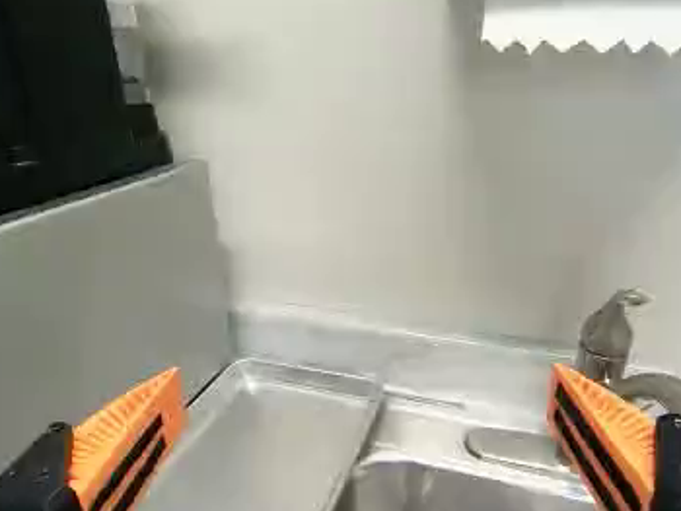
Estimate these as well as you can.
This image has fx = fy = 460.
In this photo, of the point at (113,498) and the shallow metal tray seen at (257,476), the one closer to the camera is the point at (113,498).
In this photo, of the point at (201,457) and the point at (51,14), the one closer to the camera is the point at (51,14).
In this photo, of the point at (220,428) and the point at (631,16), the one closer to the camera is the point at (631,16).
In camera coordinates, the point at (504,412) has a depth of 60 centimetres.
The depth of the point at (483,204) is 56 centimetres.
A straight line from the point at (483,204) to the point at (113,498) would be 50 centimetres long.
